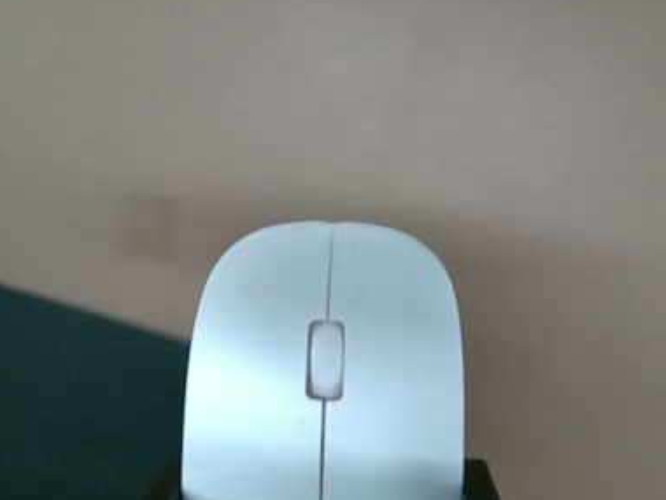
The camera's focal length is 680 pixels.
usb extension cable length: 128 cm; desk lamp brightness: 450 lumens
how far apart the white mouse at x=323, y=388 and the point at x=279, y=288 approx. 0.024 metres
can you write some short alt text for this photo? a pale computer mouse seen from above, over a plain beige surface with a dark green area at the left.
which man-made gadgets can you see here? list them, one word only mouse
Which is the more faraway one, the point at x=353, y=262 or the point at x=295, y=165? the point at x=295, y=165
What's the camera's distance to the point at x=235, y=379? approx. 0.145 metres
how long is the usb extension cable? the usb extension cable is 128 cm long.
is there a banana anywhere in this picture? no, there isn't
